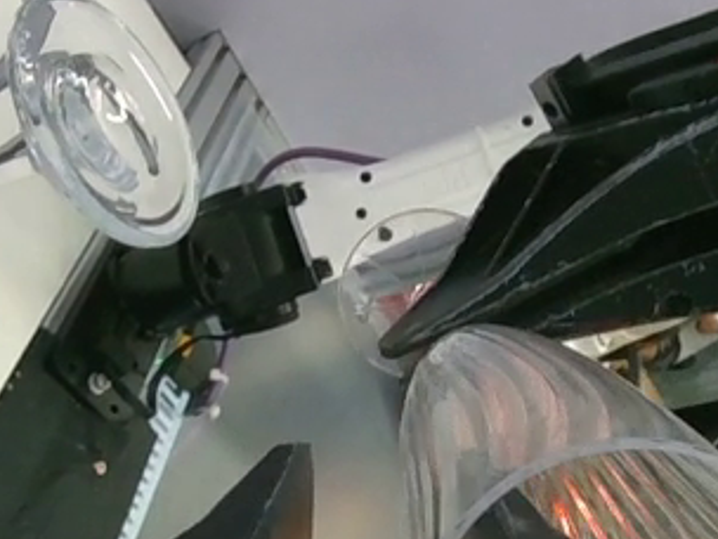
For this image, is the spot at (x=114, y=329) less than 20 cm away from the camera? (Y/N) N
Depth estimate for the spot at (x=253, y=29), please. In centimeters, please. 85.1
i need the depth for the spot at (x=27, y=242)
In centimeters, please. 56.9
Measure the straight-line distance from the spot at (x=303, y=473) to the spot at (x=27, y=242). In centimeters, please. 48.1
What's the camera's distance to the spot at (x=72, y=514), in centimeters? 52.9
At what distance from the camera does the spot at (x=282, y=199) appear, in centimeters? 54.6
